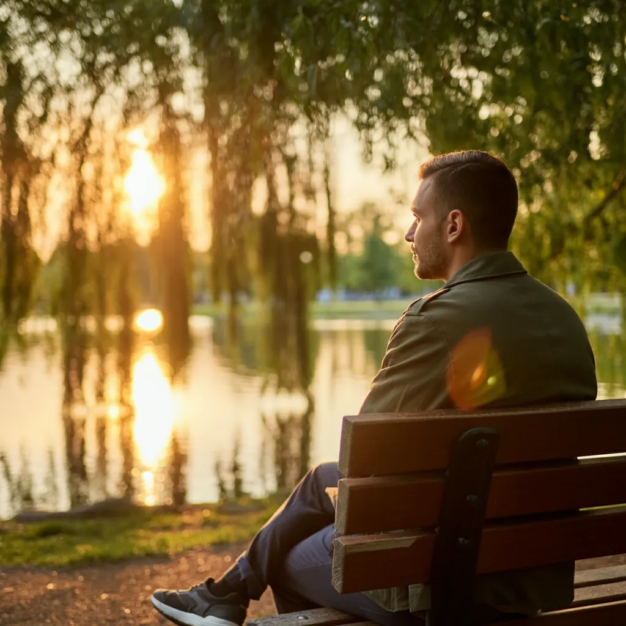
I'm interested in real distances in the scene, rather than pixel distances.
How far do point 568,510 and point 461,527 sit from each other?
39 centimetres

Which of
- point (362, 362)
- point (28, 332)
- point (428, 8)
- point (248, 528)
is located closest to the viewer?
point (428, 8)

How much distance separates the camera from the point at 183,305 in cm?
717

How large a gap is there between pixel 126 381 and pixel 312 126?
417 centimetres

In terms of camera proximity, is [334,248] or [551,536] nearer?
[551,536]

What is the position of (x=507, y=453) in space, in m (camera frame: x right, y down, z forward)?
(0.46, 0.33, 2.15)

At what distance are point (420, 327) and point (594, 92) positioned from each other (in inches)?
107

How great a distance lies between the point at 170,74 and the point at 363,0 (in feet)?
9.34

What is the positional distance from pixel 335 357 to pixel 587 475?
26.1 m

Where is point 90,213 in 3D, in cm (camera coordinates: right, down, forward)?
(-175, -79, 710)

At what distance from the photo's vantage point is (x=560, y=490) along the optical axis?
224 centimetres

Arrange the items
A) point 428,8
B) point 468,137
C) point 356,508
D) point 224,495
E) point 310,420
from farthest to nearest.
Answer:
point 310,420, point 224,495, point 468,137, point 428,8, point 356,508

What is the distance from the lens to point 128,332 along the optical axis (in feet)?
26.5

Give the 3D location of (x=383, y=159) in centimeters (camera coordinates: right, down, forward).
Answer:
(47, -102, 596)

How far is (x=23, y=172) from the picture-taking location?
678cm

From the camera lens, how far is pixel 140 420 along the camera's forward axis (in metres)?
15.8

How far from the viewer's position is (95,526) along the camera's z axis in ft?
23.7

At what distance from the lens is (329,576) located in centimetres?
254

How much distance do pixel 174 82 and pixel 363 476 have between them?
5072mm

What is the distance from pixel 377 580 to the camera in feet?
6.81

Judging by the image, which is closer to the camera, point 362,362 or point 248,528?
point 248,528

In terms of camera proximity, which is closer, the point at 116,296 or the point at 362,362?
the point at 116,296

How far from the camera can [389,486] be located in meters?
2.03
